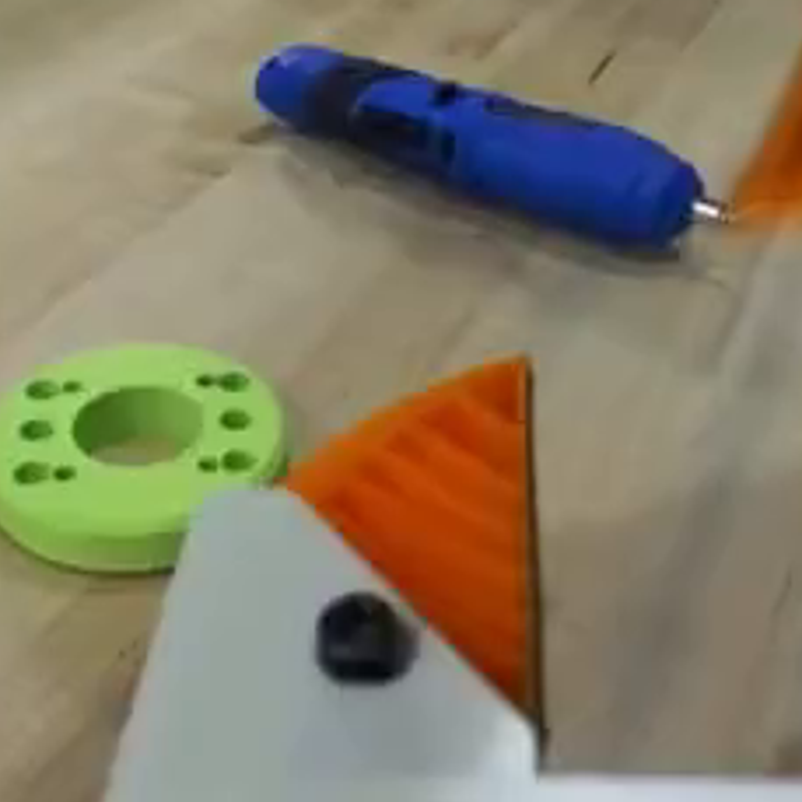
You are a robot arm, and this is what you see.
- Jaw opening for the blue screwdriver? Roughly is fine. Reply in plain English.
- 5 cm or so.
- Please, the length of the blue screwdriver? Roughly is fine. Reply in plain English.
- I'd say 22 cm.
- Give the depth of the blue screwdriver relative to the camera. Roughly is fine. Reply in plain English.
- The blue screwdriver sits about 54 cm away.
